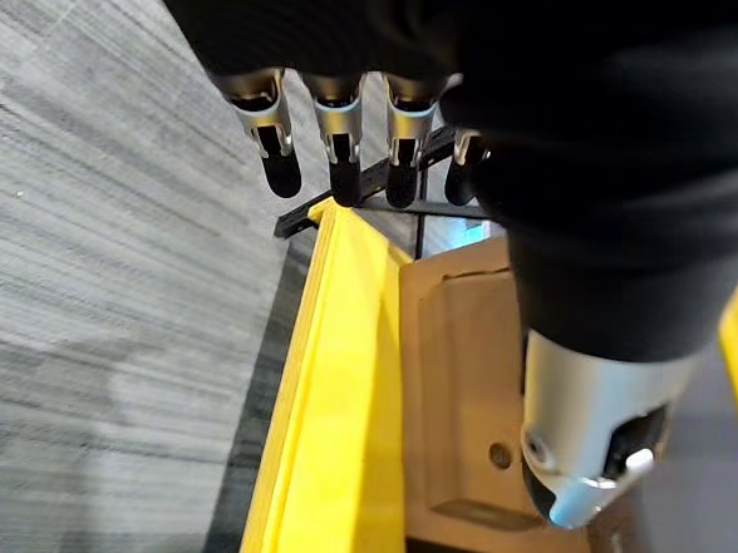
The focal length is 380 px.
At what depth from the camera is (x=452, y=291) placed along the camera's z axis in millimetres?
641

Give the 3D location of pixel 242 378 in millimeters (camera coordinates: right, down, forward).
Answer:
(-198, 161, 608)

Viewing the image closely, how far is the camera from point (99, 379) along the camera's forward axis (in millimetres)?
489

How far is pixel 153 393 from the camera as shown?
0.524 metres

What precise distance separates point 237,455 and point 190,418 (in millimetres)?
93

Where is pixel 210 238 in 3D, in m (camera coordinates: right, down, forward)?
(-0.253, -0.059, 0.631)

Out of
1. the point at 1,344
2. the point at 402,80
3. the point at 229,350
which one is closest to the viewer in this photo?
the point at 402,80

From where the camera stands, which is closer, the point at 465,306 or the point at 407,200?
the point at 407,200

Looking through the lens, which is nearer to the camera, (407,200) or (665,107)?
(665,107)

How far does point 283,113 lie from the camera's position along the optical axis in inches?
5.67

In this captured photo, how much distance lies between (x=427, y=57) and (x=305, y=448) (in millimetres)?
469

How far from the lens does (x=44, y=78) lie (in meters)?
0.533

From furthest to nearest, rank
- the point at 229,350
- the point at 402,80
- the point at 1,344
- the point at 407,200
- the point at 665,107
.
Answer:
the point at 229,350 → the point at 1,344 → the point at 407,200 → the point at 402,80 → the point at 665,107

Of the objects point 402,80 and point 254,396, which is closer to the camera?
point 402,80

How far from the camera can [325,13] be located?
64 mm

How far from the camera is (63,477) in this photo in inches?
17.48

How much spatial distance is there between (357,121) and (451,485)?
51.4 centimetres

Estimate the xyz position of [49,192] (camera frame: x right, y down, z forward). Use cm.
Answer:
(-39.6, -10.4, 50.5)

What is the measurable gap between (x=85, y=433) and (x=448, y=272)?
0.551m

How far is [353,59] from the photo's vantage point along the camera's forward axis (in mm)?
74

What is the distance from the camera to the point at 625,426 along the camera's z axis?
0.067 m

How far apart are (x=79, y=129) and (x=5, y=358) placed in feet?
1.005

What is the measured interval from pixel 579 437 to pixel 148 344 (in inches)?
22.74
